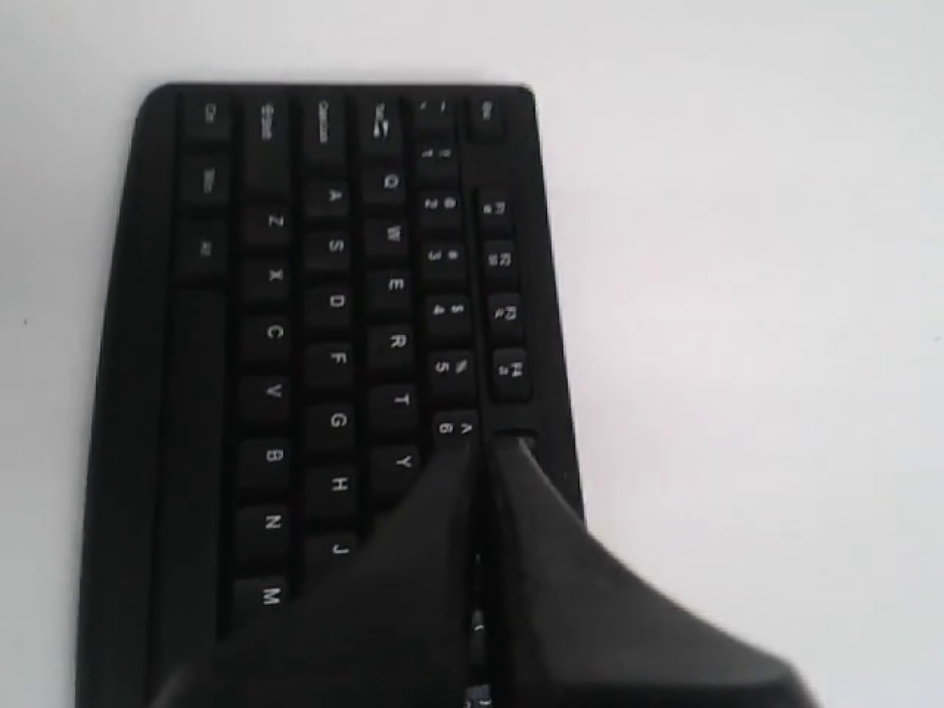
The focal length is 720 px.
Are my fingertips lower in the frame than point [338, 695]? No.
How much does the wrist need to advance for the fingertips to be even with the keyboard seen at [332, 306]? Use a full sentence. For the fingertips to be even with the keyboard seen at [332, 306], the arm must advance 119 millimetres.
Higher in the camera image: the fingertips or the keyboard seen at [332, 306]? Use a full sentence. In the camera image, the keyboard seen at [332, 306] appears higher than the fingertips.
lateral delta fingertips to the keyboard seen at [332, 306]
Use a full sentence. Seen from the wrist camera, the keyboard seen at [332, 306] is offset from the fingertips by 45 millimetres left.
